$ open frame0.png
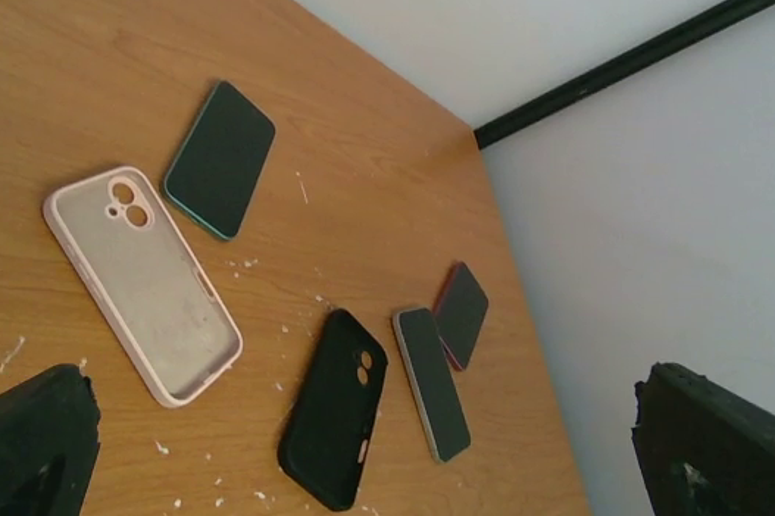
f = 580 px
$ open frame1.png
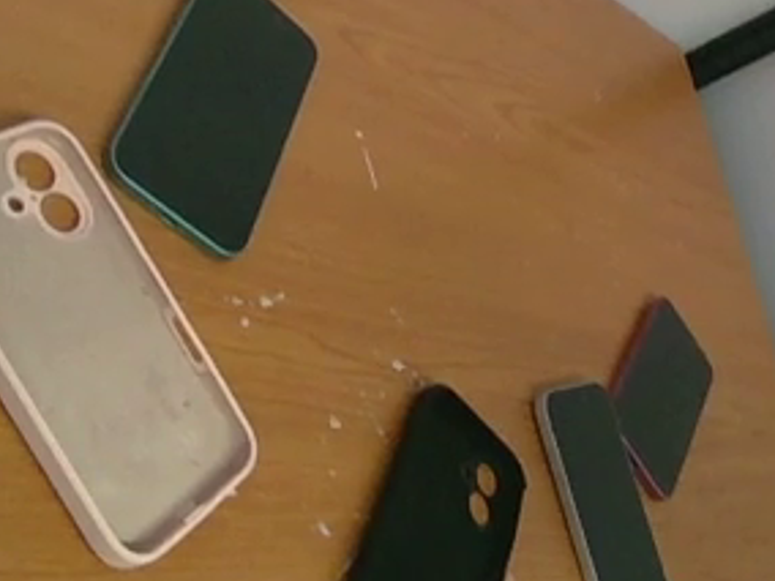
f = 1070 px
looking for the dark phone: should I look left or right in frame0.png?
Left

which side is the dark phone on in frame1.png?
Left

